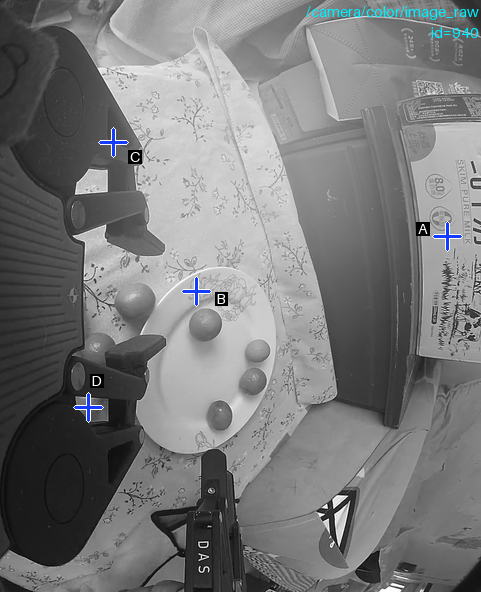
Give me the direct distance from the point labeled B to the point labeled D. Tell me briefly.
Somewhere around 13.9 centimeters.

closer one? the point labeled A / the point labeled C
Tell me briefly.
The point labeled C is closer.

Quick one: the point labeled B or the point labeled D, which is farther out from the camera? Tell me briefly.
The point labeled B, I'd say.

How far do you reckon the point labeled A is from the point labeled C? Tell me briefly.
Close to 36.5 centimeters.

